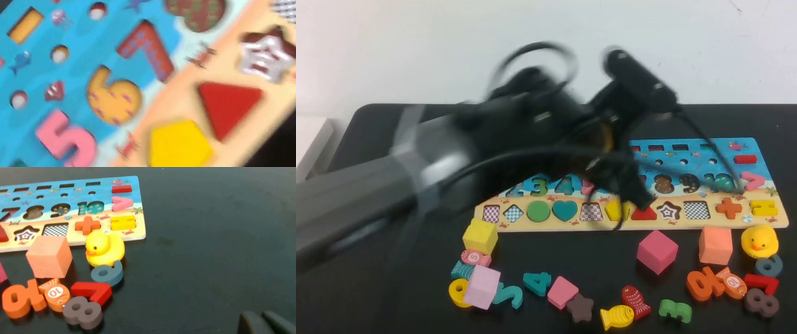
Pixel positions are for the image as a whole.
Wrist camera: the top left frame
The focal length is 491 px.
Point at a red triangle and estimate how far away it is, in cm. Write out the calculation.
Pixel: (228, 106)
Edges: (206, 81), (243, 118)
Span in the image = √((243 - 206)² + (118 - 81)²) = 52 px
Real span ≈ 2.9 cm
Depth = focal length · real span / span in the image = 491 · 2.9 / 52 = 27.4 cm
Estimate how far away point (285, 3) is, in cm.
28.8
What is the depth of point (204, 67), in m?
0.289
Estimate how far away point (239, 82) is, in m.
0.281
